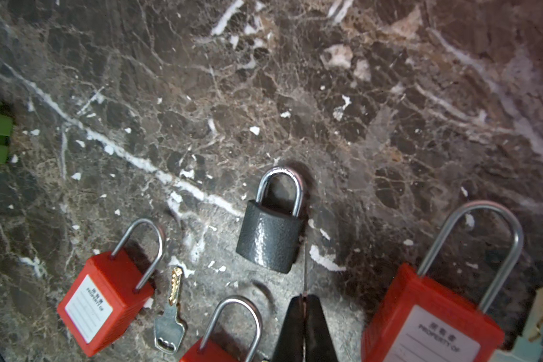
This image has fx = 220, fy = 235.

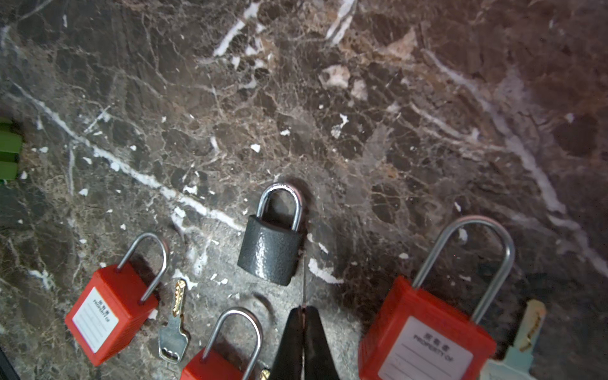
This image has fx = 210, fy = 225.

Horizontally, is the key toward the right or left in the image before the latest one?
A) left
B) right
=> A
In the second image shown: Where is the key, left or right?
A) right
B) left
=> B
